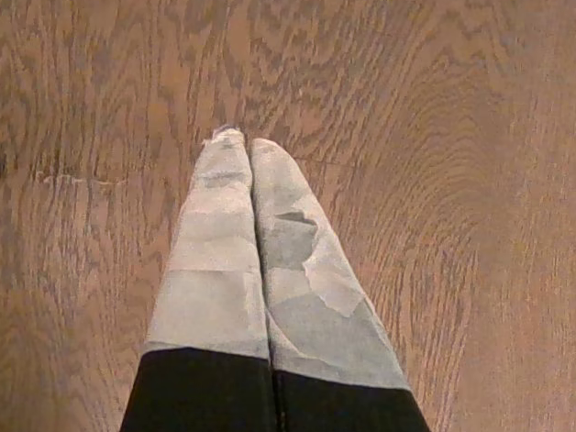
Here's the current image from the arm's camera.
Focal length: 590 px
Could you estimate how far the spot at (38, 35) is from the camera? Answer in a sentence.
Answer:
From the lens, the spot at (38, 35) is about 51.7 cm away.
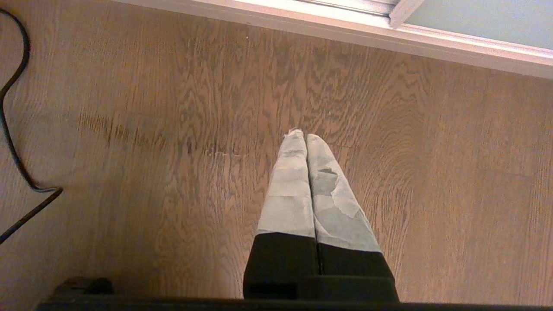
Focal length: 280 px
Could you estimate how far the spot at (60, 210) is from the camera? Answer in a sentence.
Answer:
From the lens, the spot at (60, 210) is about 55.1 cm away.
